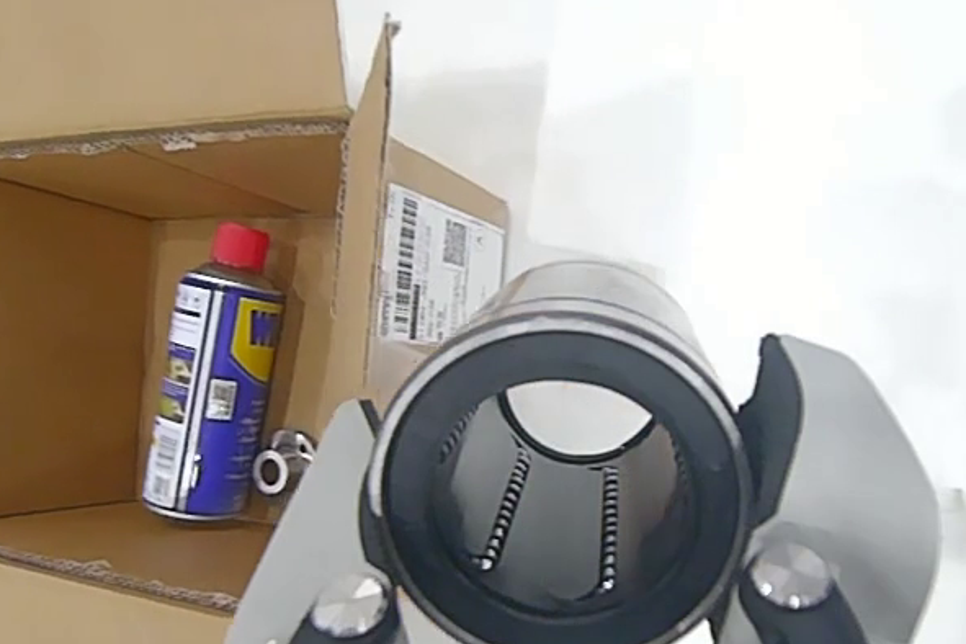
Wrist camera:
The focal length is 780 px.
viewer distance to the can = 0.50 metres
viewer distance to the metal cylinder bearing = 0.15 metres
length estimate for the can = 0.19 metres
